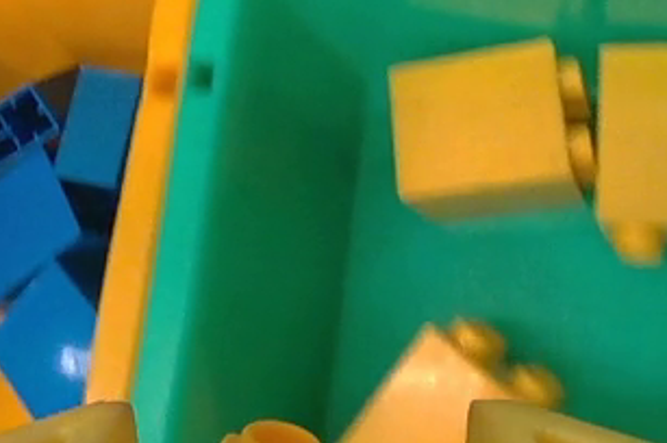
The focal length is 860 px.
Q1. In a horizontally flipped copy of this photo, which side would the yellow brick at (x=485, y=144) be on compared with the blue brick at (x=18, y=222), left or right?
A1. left

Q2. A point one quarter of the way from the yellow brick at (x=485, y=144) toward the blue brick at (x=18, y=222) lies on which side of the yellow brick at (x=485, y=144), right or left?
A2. left

